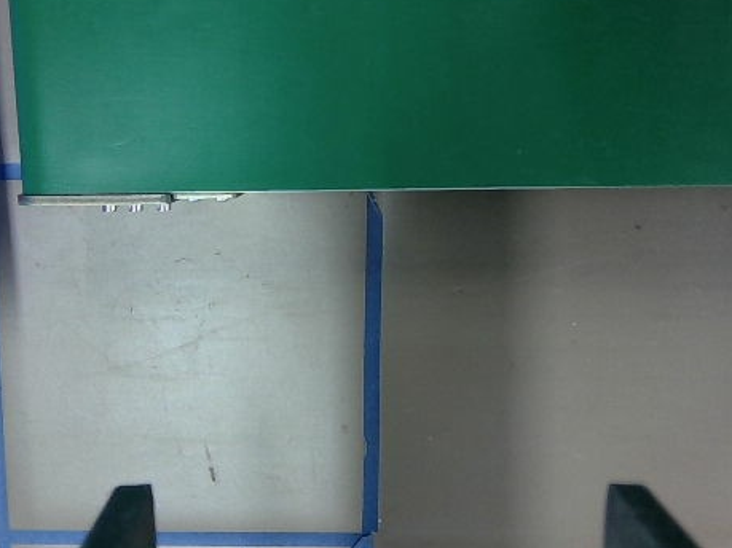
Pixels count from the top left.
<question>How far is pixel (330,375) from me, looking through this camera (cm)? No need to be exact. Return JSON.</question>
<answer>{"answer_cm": 47}</answer>
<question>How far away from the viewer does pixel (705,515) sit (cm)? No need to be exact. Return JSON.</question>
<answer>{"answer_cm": 50}</answer>
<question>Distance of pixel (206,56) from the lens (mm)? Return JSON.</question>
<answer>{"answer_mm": 365}</answer>
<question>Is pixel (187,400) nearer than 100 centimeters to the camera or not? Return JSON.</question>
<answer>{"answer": true}</answer>
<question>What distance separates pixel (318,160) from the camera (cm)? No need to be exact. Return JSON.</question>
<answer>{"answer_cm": 38}</answer>
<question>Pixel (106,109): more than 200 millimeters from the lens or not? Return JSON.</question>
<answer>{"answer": true}</answer>
